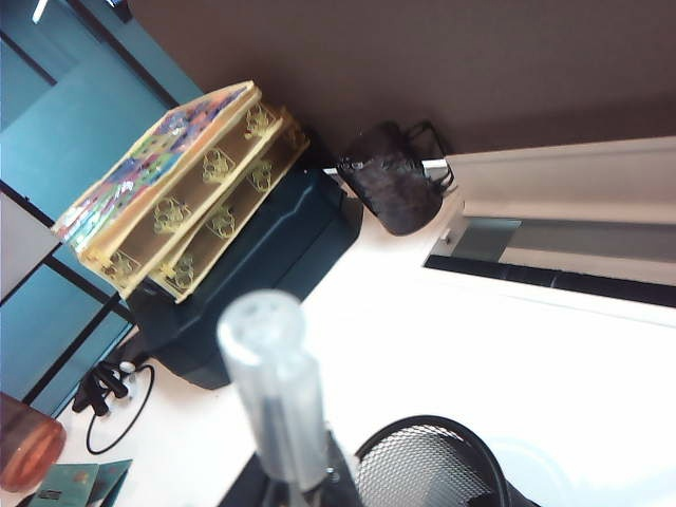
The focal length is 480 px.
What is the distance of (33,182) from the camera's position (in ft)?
7.974

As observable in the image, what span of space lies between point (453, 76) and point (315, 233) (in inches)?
8.65

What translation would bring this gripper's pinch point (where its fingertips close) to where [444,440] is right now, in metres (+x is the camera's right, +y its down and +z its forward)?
(0.058, 0.055, 0.139)

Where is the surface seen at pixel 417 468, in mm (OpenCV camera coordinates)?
(39, 114, 255)

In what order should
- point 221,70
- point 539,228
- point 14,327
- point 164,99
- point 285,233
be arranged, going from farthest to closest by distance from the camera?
point 164,99 > point 14,327 > point 221,70 > point 285,233 > point 539,228

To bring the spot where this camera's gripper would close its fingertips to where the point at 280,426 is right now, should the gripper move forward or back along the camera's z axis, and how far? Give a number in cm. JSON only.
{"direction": "back", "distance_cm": 2.3}

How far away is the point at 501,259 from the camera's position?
41.7cm

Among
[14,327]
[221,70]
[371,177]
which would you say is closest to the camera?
[371,177]

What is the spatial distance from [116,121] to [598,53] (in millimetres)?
2828

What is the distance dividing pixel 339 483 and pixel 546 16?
1.153ft

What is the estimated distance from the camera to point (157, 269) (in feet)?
1.666

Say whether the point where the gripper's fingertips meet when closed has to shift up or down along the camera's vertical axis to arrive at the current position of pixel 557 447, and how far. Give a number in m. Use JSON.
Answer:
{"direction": "down", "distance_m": 0.079}

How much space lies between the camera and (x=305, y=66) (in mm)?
529

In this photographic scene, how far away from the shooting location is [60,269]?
8.473 ft

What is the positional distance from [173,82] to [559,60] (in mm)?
2956

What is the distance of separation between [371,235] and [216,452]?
28.2cm

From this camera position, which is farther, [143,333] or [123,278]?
[143,333]

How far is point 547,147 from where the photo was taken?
389 mm

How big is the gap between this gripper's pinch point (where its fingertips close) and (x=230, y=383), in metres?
0.465

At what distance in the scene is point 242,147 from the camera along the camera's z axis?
549 mm

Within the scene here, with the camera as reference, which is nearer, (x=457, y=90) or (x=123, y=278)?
(x=457, y=90)

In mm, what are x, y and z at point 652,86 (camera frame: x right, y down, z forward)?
(211, -114, 330)

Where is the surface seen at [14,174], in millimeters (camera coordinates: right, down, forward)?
(-1626, -380, 2375)

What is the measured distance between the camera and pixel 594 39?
12.86 inches

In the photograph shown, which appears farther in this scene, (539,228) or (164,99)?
(164,99)

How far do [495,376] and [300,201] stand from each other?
0.280 meters

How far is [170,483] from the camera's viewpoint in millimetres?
480
